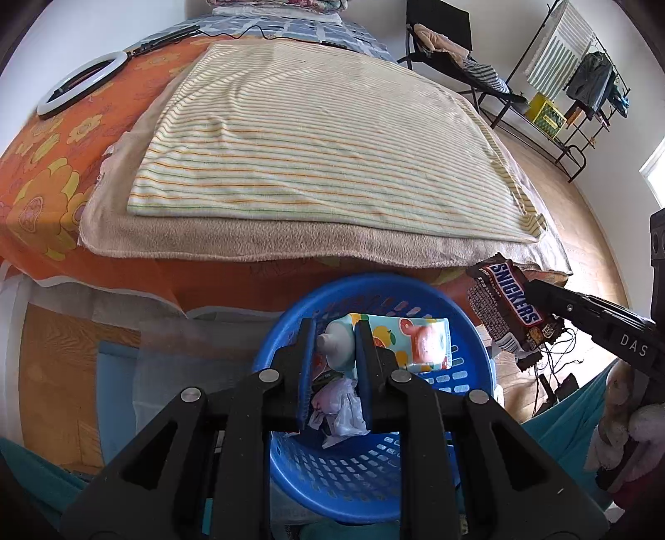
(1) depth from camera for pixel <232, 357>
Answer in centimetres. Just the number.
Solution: 40.8
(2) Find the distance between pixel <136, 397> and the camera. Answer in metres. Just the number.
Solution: 0.305
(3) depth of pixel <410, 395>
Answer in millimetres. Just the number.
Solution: 68
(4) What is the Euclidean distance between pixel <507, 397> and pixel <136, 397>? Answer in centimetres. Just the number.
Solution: 85.0
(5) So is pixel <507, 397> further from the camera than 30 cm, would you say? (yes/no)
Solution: Yes.
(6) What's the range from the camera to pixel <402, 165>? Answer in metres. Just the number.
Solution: 0.258
